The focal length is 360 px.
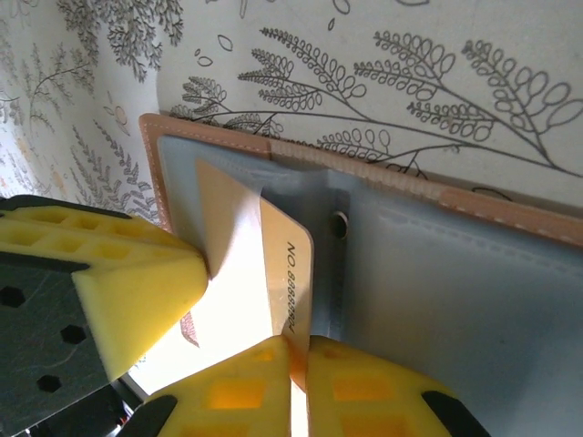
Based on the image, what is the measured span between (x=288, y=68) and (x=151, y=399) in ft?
0.23

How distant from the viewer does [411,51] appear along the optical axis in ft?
0.20

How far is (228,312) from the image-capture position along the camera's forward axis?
0.418ft

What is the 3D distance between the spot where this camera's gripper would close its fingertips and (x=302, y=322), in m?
0.01

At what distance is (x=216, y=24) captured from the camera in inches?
3.46

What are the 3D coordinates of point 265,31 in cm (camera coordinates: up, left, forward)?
(4.2, 0.6, 7.9)

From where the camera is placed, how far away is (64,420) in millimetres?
343

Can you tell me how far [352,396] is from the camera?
7.1 cm

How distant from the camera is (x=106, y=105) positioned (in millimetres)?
144

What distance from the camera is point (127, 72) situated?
0.12 meters

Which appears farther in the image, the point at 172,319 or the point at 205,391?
the point at 172,319

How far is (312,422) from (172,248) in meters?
0.08

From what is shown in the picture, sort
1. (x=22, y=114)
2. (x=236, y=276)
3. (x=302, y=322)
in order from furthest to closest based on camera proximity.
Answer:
(x=22, y=114)
(x=236, y=276)
(x=302, y=322)

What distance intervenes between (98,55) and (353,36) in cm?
11.0

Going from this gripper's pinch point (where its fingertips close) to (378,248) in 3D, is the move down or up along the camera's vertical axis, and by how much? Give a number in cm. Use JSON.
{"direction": "up", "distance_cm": 2.9}

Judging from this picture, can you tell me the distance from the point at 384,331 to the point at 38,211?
4.55 inches

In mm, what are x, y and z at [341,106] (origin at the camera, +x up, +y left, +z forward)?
(23, -10, 74)

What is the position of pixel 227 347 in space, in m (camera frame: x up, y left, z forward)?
(-0.052, 0.027, 0.143)

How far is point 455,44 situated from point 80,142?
181mm

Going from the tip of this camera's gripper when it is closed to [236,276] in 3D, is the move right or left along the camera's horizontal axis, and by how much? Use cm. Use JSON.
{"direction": "left", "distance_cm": 1.9}

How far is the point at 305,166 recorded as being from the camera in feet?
0.28

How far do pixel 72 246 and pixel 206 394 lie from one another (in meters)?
0.07

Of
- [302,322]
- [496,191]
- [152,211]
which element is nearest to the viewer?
[496,191]

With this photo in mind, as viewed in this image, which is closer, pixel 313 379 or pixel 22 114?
pixel 313 379

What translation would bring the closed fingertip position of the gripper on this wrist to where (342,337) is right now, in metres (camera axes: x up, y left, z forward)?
(0.004, -0.012, 0.001)

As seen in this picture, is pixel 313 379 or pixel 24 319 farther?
pixel 24 319

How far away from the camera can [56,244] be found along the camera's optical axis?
0.333 feet
